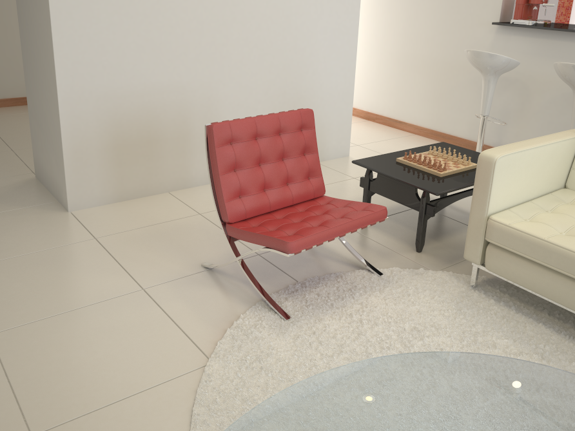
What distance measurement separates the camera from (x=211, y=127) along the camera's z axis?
2.78 m

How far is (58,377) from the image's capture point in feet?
7.48

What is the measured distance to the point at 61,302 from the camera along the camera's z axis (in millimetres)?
2765

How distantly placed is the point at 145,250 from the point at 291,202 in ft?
2.93

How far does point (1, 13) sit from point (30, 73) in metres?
2.86

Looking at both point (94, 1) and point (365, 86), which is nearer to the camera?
point (94, 1)

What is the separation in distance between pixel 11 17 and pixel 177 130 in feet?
11.5

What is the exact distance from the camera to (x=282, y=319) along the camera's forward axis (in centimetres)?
267

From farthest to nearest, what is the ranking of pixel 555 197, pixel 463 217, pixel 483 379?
pixel 463 217, pixel 555 197, pixel 483 379

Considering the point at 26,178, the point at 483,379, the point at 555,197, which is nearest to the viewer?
the point at 483,379

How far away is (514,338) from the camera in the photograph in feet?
8.59

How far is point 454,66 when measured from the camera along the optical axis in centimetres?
540

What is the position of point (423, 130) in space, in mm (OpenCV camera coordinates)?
(1409, -883, 5871)

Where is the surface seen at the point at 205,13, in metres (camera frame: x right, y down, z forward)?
(-0.56, -1.39, 3.84)

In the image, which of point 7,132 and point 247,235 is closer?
point 247,235

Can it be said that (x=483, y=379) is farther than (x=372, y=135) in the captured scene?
No

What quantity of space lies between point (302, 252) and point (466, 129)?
2.87 m

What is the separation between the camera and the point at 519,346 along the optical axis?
2.56 meters

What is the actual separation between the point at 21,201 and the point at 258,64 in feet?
6.35

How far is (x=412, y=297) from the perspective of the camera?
291 centimetres

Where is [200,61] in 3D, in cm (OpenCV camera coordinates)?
(-61, -108, 394)

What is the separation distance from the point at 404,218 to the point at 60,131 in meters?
2.29

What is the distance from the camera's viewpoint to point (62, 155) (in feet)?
11.9
